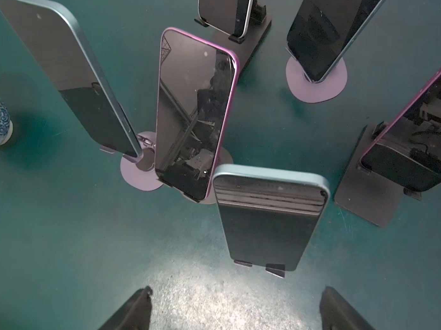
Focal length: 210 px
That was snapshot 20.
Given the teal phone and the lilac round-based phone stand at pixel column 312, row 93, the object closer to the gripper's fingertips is the teal phone.
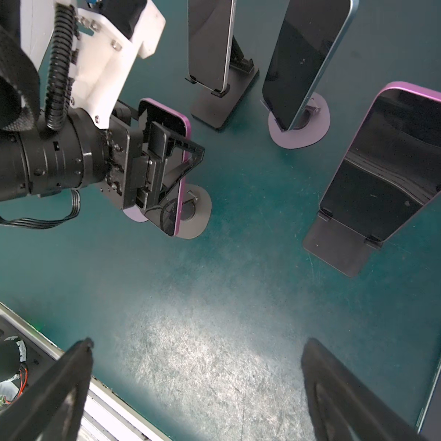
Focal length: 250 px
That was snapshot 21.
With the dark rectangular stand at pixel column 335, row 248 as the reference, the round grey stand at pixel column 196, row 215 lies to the left in the picture.
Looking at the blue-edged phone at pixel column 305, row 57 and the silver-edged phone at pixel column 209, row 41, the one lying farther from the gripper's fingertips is the silver-edged phone.
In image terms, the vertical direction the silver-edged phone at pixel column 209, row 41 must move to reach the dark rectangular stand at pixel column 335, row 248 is down.
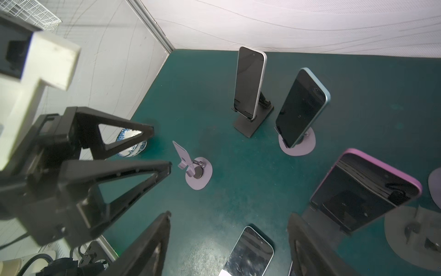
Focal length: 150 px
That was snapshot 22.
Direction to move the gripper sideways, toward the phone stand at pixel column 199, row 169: left.
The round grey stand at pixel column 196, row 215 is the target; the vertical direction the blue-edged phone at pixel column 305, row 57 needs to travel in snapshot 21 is down.
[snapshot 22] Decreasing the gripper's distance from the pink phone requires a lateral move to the right.
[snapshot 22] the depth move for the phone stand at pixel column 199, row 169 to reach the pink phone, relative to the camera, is closer
